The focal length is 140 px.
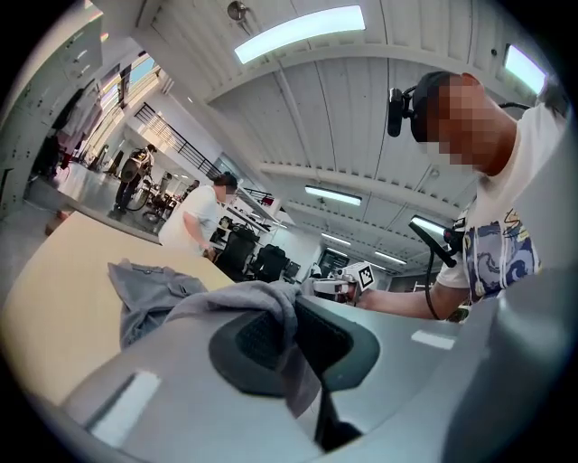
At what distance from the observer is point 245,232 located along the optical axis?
241.5 cm

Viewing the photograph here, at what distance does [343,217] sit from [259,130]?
10.566ft

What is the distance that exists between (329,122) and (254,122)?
53.91 inches

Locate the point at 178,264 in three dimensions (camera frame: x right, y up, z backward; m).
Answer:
(-0.641, -0.210, -0.671)

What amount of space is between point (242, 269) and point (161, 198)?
2724mm

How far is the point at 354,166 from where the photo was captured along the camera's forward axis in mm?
2060

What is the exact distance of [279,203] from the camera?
449.0 cm

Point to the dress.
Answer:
(149, 285)

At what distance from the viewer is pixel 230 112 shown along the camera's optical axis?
1.95 meters

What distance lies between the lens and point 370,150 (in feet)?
5.27

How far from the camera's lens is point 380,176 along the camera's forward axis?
1.94 m

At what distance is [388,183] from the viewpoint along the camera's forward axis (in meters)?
1.94

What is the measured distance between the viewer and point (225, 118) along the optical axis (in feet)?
6.72

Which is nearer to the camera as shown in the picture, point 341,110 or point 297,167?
point 341,110

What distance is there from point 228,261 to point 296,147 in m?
2.37

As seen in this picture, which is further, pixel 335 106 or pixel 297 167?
pixel 297 167

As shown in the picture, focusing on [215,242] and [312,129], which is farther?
[215,242]

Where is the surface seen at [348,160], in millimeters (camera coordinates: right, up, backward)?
(1019, 1139, -2005)
